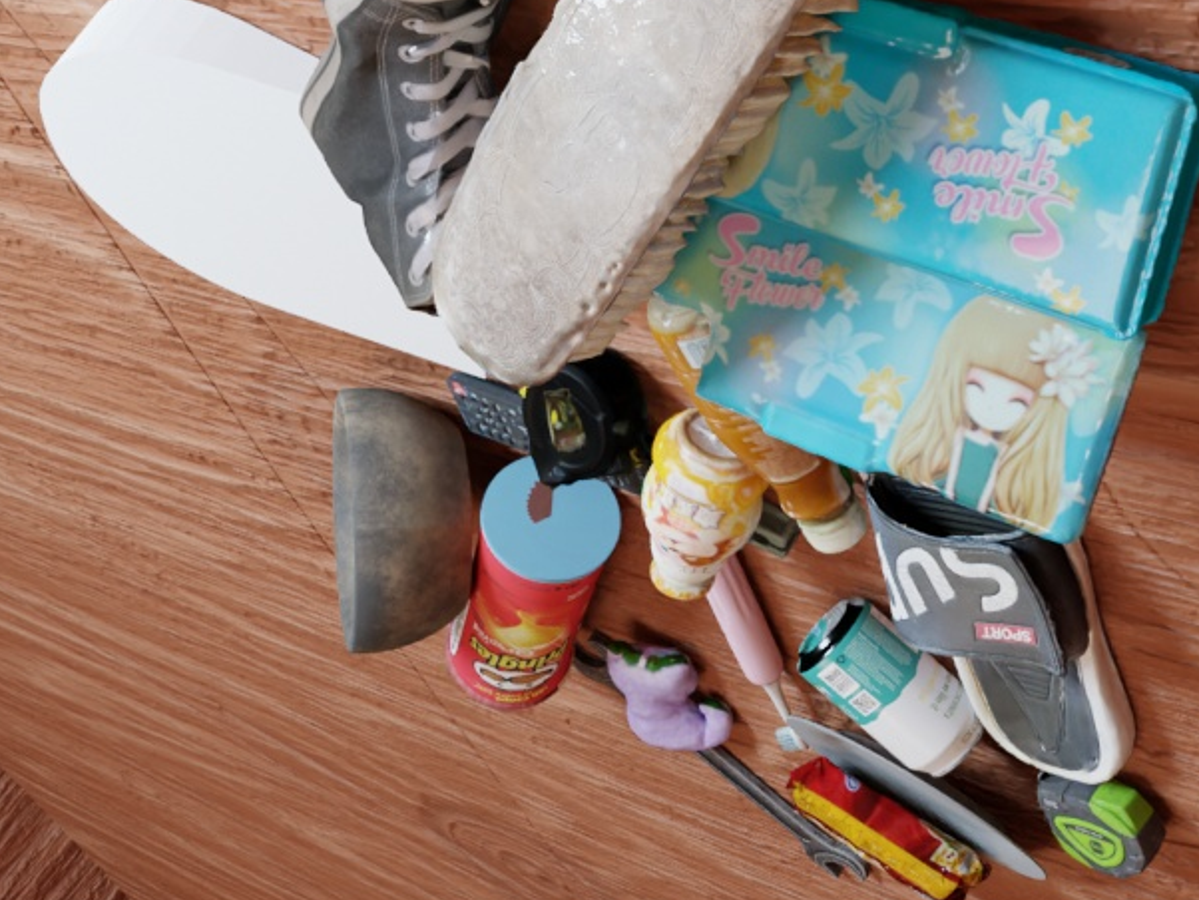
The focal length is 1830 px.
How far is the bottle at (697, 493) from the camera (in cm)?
94.8
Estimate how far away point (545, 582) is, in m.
1.105
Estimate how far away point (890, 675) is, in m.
0.978
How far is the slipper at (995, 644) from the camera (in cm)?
89.8
